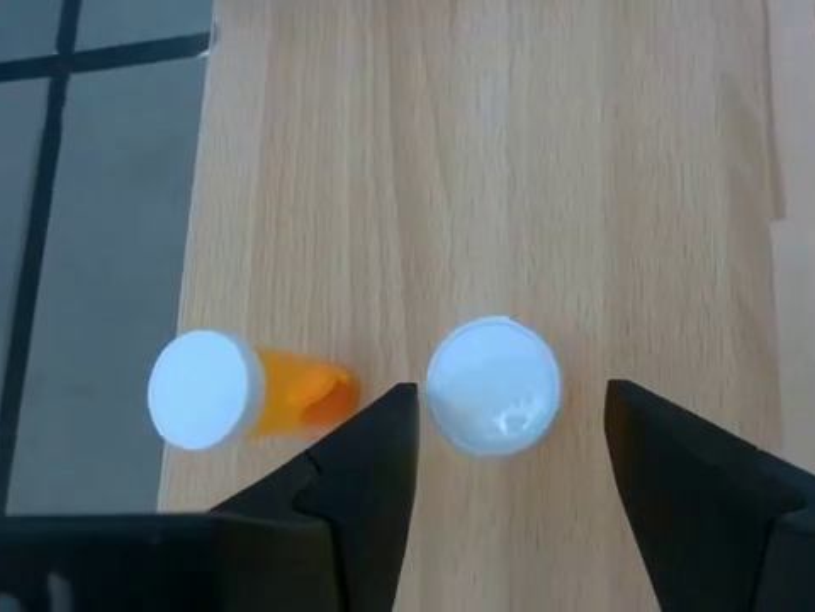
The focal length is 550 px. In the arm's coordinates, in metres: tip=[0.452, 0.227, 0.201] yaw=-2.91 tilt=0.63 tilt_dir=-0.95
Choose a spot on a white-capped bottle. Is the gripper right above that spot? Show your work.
White-capped bottle: pixel (493, 390)
Going straight down, the gripper lands at: (511, 407)
Offset right in the picture ~ -0.001 m
Offset up in the picture ~ 0.003 m
Picture right, in the arm's axes = (cos(yaw), sin(yaw)) = (cos(-2.91), sin(-2.91)) = (-0.973, -0.230)
Picture up, in the arm's axes = (-sin(yaw), cos(yaw)) = (0.230, -0.973)
Move = offset right * picture right + offset up * picture up = -0.001 * (-0.973, -0.230) + 0.003 * (0.230, -0.973) = (0.002, -0.003) m
New position = tip + move = (0.452, 0.227) + (0.002, -0.003) = (0.454, 0.224) m
Length of the move = sqrt(0.002**2 + (-0.003)**2) = 0.004 m
Lined up (within 0.02 m)? 0.004 < 0.02, so yes
